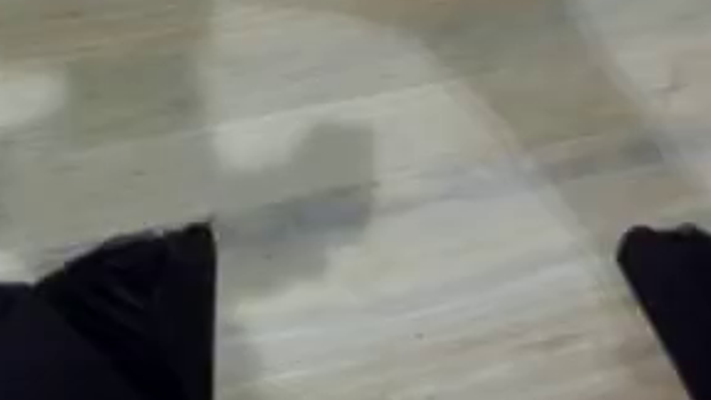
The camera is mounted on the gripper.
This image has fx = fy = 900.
Camera-to-point at x=196, y=16 range, in cm? around 44.1 cm
What's the length of the vector from the point at x=322, y=280 to the point at x=245, y=164, in cm? around 7.6 cm
Say the depth of the point at x=280, y=144. [cm] around 46.6 cm
